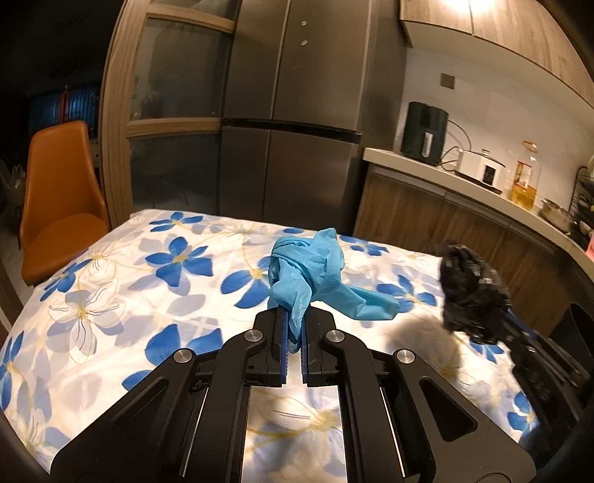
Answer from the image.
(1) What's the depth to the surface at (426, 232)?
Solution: approximately 75.5cm
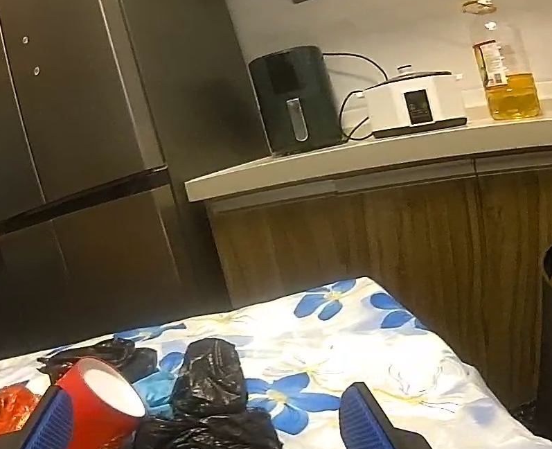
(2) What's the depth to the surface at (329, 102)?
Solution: approximately 120.7cm
